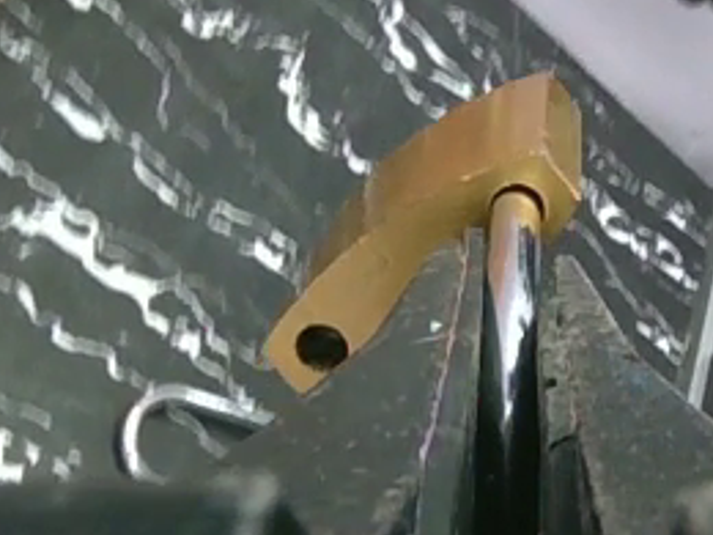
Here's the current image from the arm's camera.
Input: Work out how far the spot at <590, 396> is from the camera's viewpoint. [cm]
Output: Roughly 9.6 cm from the viewpoint.
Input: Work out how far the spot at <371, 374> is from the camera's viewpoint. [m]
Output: The spot at <371, 374> sits about 0.103 m away.
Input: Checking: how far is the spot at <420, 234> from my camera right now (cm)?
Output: The spot at <420, 234> sits about 15.6 cm away.
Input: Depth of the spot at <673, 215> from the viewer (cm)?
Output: That's 78.5 cm.
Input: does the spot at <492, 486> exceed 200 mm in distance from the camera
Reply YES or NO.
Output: NO
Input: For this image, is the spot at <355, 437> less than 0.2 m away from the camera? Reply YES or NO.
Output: YES
